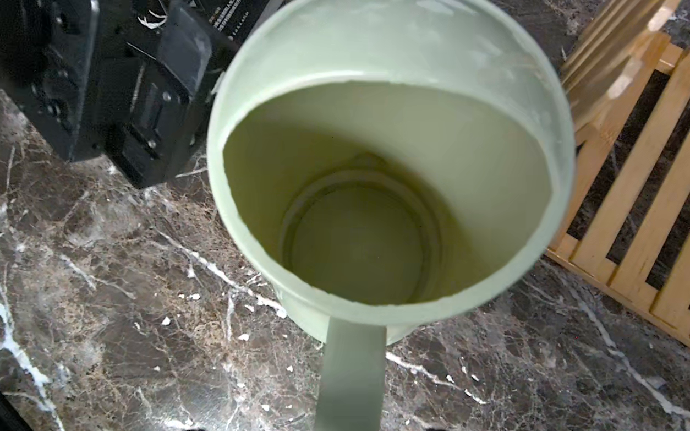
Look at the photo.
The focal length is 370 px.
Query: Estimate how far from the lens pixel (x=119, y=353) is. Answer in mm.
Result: About 293 millimeters
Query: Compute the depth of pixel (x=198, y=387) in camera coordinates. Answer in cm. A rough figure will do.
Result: About 29 centimeters
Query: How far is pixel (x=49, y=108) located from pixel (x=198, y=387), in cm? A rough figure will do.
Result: About 24 centimeters
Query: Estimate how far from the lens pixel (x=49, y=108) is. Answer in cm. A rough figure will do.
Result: About 12 centimeters
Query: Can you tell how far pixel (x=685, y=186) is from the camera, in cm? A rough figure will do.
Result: About 31 centimeters
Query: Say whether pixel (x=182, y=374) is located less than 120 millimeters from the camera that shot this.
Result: Nope
